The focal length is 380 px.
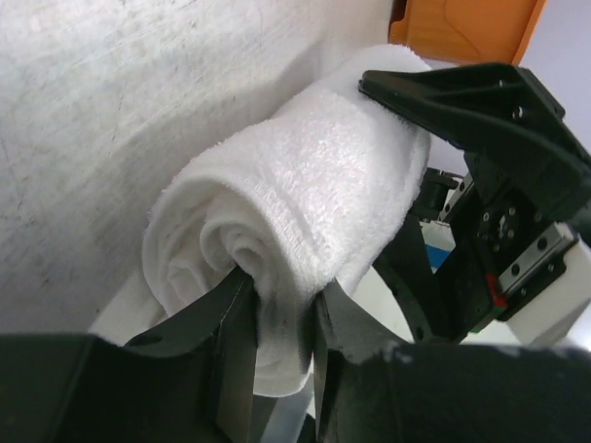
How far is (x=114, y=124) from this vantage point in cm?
11.2

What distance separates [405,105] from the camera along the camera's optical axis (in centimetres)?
18.6

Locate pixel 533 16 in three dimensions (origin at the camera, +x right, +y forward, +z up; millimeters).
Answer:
(279, 443, 241)

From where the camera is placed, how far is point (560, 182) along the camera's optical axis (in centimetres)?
14.2

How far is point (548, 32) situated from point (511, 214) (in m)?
0.659

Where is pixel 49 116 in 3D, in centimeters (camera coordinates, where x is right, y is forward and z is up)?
(-5.9, 9.2, 2.5)

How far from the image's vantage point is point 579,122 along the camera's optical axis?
71.2cm

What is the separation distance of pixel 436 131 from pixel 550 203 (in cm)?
6.0

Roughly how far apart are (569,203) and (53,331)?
180 millimetres

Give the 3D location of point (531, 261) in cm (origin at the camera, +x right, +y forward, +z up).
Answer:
(10.8, 17.2, -1.8)

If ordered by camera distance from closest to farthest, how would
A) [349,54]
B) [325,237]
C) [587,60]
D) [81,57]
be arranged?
1. [81,57]
2. [325,237]
3. [349,54]
4. [587,60]

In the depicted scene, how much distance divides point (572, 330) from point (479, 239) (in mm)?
77

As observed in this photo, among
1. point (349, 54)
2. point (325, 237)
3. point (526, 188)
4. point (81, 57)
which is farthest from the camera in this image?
point (349, 54)

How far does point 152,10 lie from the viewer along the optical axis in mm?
114

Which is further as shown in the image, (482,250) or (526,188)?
(482,250)

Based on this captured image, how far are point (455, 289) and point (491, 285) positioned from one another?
0.100ft

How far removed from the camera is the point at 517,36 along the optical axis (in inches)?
18.46

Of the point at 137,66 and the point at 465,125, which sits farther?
the point at 465,125

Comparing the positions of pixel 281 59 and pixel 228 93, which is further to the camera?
pixel 281 59

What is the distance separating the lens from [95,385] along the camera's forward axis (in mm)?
32

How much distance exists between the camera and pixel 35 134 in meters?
0.090

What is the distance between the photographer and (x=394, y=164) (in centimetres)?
18.2
